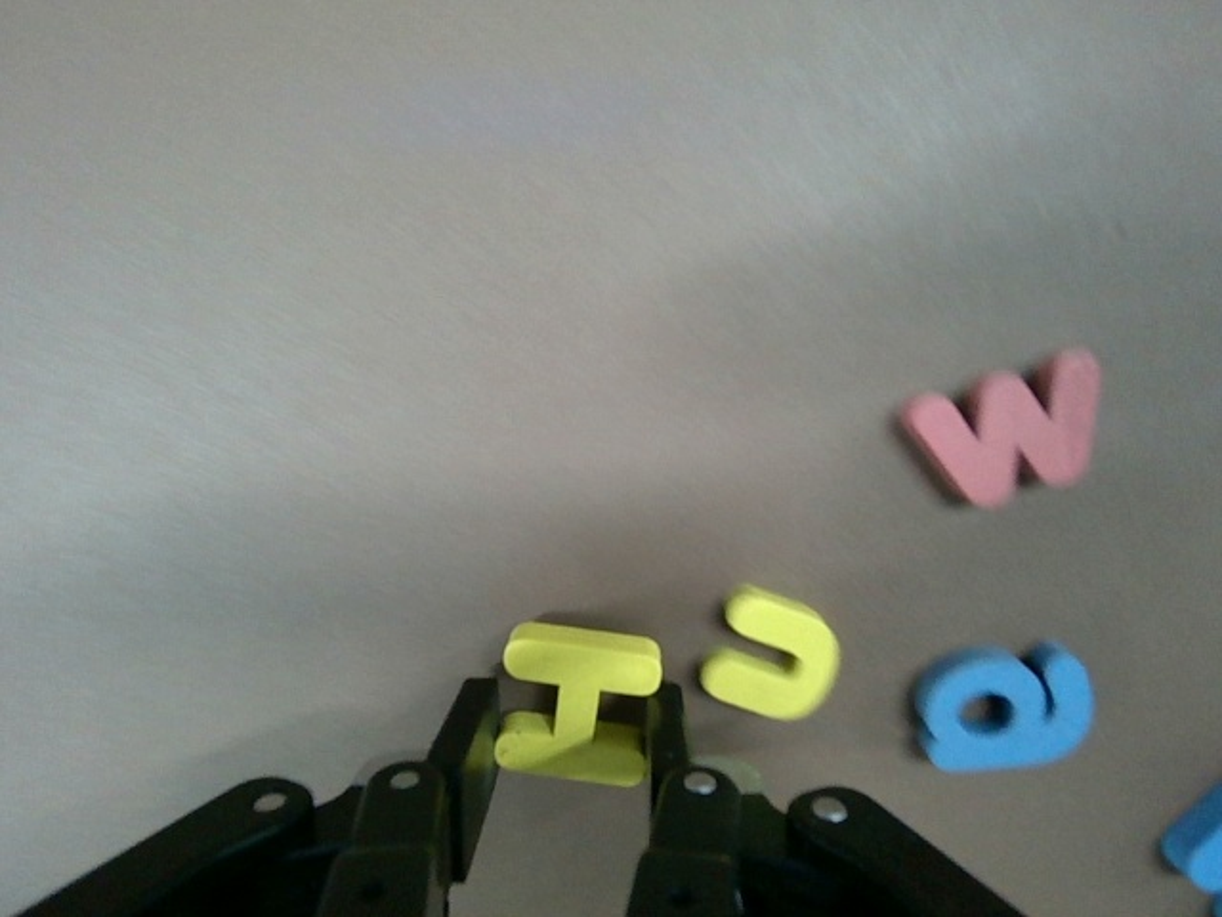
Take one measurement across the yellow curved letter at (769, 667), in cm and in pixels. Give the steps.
Real span ≈ 2.5 cm
Edge pixels: (754, 712), (794, 600)
Span in the image = √((794 − 754)² + (712 − 600)²) = 119 px
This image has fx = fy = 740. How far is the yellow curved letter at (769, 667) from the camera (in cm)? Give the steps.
Distance from the camera = focal length × real span ÷ span in the image = 740 × 2.5 ÷ 119 = 15.5 cm
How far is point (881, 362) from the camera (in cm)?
14.8
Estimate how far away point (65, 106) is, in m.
0.14
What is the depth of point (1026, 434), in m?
0.14
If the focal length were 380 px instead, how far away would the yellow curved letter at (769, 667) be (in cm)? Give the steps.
Distance from the camera = focal length × real span ÷ span in the image = 380 × 2.5 ÷ 119 = 8.0 cm
